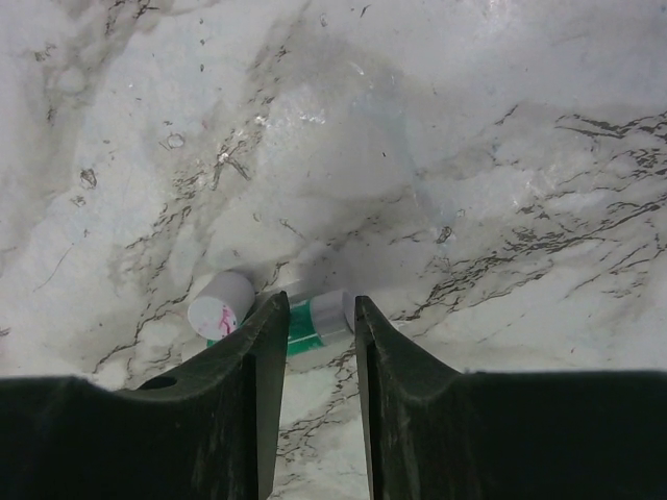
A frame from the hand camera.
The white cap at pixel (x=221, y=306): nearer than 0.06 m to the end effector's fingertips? Yes
